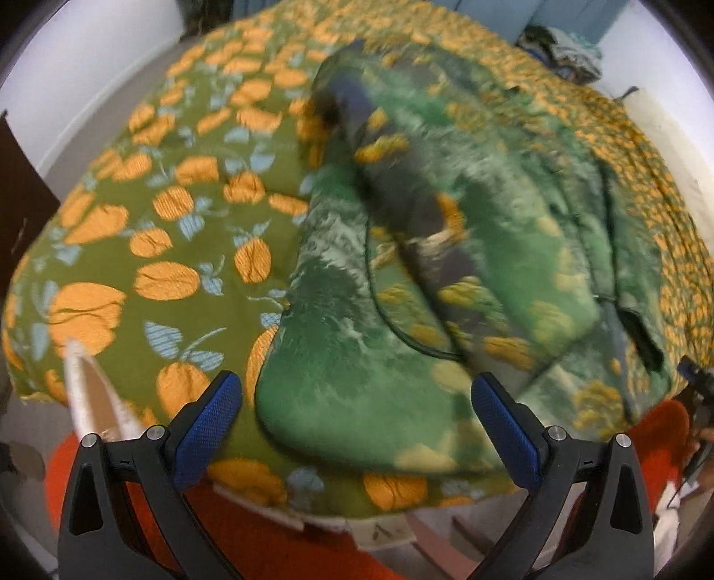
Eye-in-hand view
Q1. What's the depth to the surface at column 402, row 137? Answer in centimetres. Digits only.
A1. 14.8

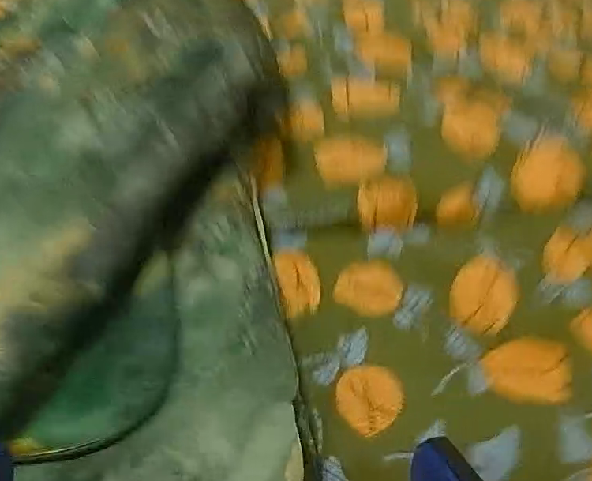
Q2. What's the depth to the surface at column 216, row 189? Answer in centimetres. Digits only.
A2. 23.3

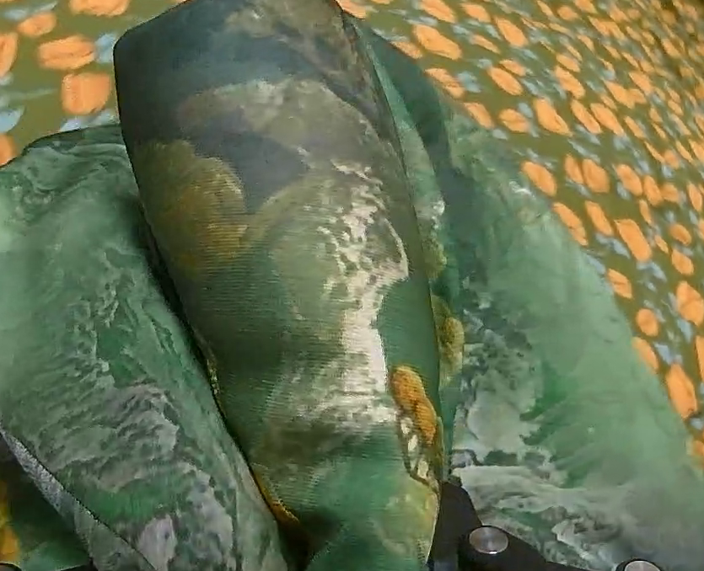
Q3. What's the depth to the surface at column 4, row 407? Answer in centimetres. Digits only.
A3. 7.6

